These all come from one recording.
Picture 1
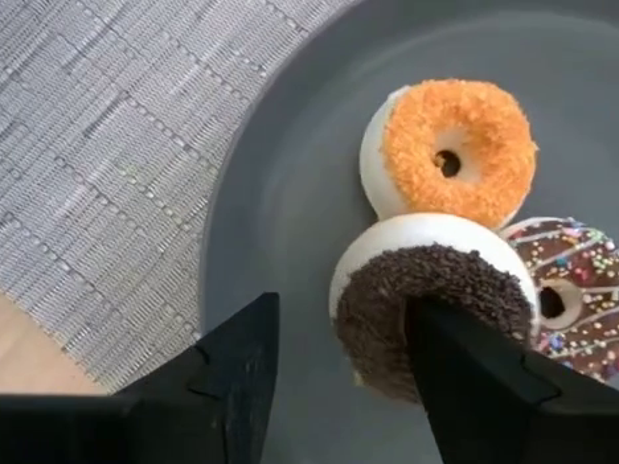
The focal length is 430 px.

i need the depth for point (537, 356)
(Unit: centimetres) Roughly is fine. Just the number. 7
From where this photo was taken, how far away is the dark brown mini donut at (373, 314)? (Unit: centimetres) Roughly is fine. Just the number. 10
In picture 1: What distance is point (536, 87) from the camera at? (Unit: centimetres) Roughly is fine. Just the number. 15
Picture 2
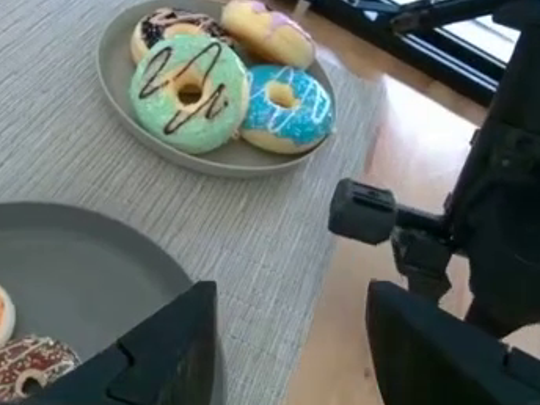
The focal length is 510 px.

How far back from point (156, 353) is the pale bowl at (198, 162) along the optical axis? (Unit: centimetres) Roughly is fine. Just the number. 29
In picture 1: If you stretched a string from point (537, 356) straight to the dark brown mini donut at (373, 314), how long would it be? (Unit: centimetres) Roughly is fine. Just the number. 4
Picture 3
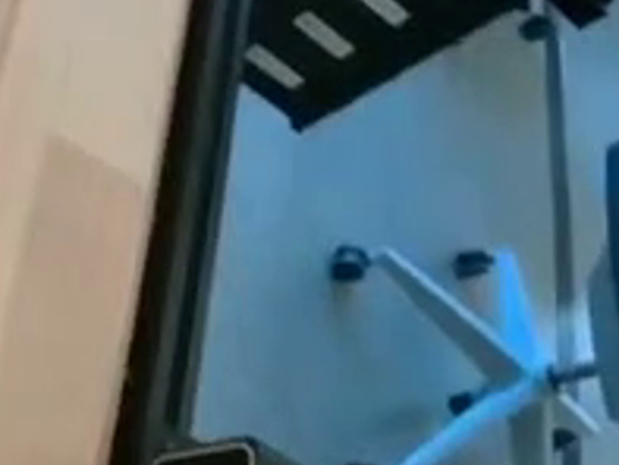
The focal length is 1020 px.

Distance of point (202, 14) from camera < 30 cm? Nope
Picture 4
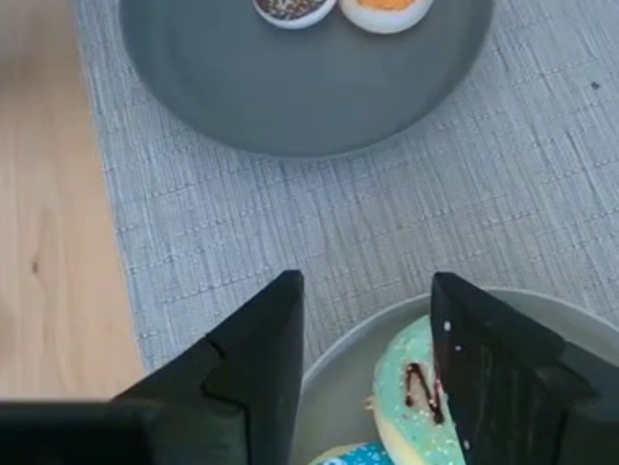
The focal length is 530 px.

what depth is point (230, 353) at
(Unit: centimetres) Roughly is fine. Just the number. 7
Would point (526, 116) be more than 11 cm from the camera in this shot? Yep
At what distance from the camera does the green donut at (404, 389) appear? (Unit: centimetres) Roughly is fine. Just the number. 20
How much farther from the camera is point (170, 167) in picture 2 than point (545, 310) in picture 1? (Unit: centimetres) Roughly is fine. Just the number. 25
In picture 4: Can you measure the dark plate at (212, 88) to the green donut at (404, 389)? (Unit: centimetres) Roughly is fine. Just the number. 18
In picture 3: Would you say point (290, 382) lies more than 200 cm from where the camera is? Nope
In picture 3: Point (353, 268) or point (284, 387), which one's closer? point (284, 387)
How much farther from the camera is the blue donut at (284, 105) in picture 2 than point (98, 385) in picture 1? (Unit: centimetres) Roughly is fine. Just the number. 27
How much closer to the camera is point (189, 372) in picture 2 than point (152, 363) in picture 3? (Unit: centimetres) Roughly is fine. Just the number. 27
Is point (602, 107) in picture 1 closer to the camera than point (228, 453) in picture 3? Yep
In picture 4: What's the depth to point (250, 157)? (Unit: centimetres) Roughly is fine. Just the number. 27
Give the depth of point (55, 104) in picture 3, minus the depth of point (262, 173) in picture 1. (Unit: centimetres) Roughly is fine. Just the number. 23
